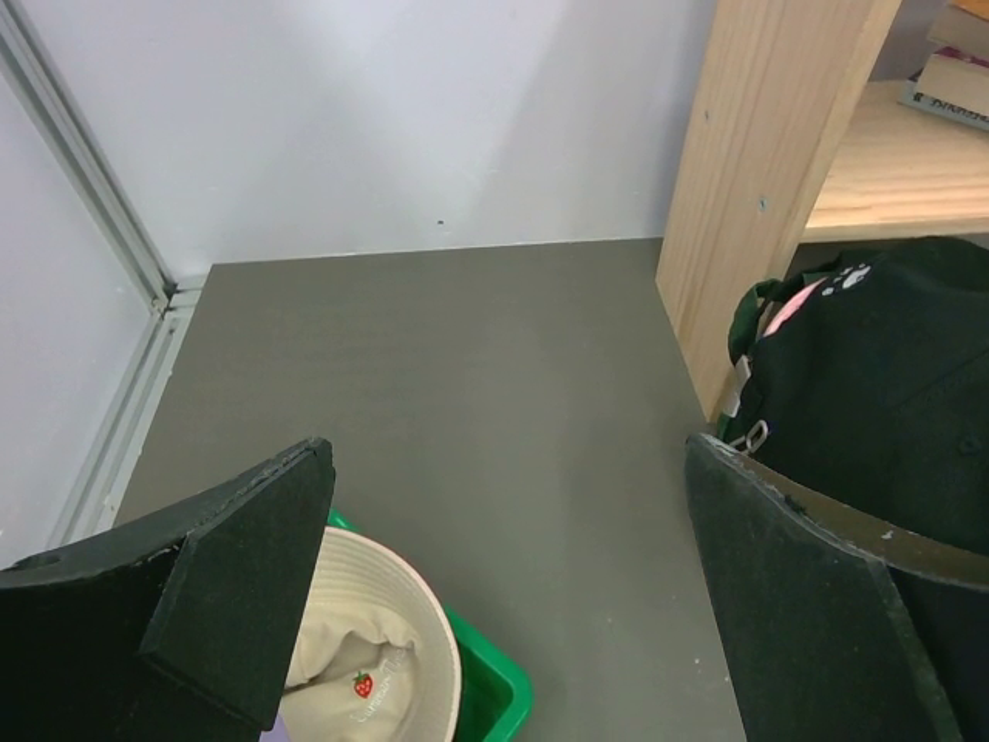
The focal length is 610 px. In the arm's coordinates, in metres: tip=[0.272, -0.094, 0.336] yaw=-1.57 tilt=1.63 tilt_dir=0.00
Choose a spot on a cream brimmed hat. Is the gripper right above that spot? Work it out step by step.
Cream brimmed hat: at (376, 660)
Spot straight below the gripper: (510, 724)
Gap right in the image ≈ -0.089 m
Gap up in the image ≈ 0.046 m
Image right, in the arm's axes = (cos(yaw), sin(yaw)) = (cos(-1.57), sin(-1.57)) = (0.001, -1.000)
Image up, in the arm's axes = (-sin(yaw), cos(yaw)) = (1.000, 0.001)
Move = gap right * image right + gap up * image up = -0.089 * (0.001, -1.000) + 0.046 * (1.000, 0.001) = (0.046, 0.089) m
Target = tip + move = (0.272, -0.094) + (0.046, 0.089) = (0.318, -0.005) m
Distance to move = sqrt(0.046^2 + 0.089^2) = 0.100 m
Lined up (within 0.02 m)? 0.100 >= 0.02, so no
